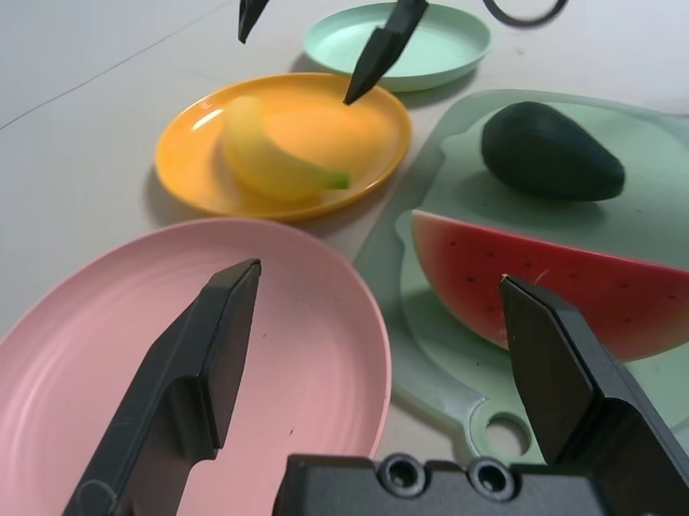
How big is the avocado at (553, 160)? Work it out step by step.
Real size ≈ 8.3 cm
Edge pixels: (490, 120), (611, 197)
Size in the image = sqrt((611 - 490)^2 + (197 - 120)^2) = 143 px
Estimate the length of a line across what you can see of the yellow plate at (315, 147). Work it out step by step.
Real size ≈ 17.7 cm
Edge pixels: (157, 147), (407, 147)
Size in the image = 407 - 157 = 250 px
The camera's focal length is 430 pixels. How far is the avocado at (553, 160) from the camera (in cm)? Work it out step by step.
Depth = focal length * real size / size in the image = 430 * 8.3 / 143 = 25.0 cm
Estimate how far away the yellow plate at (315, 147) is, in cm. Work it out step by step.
Depth = focal length * real size / size in the image = 430 * 17.7 / 250 = 30.4 cm
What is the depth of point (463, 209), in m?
0.265
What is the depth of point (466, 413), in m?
0.175
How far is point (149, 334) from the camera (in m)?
0.211
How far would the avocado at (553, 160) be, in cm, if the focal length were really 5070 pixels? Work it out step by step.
Depth = focal length * real size / size in the image = 5070 * 8.3 / 143 = 294.3 cm
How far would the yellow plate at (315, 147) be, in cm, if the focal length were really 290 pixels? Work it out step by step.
Depth = focal length * real size / size in the image = 290 * 17.7 / 250 = 20.5 cm
